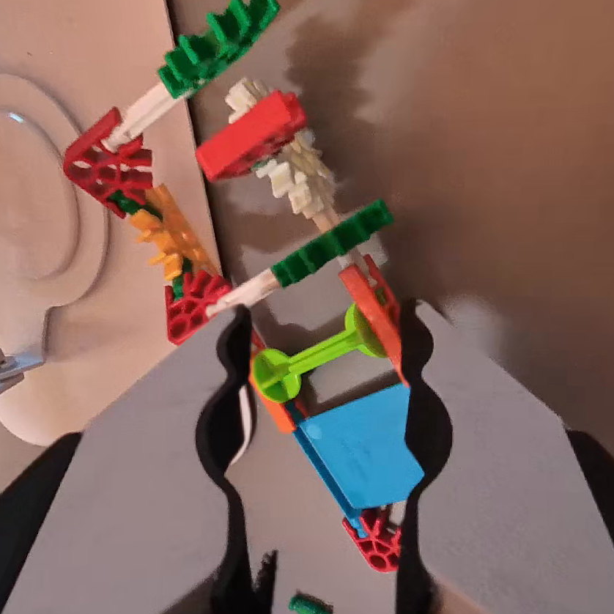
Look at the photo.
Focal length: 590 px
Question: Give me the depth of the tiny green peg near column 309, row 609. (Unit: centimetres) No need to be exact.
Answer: 22 cm

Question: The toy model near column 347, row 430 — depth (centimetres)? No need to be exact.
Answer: 19 cm

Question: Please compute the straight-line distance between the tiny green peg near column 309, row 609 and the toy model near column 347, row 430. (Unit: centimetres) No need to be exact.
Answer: 9 cm

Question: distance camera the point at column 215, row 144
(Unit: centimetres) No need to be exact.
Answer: 12 cm

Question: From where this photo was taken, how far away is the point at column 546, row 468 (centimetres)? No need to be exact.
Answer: 8 cm

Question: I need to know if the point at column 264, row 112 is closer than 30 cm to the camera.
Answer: Yes

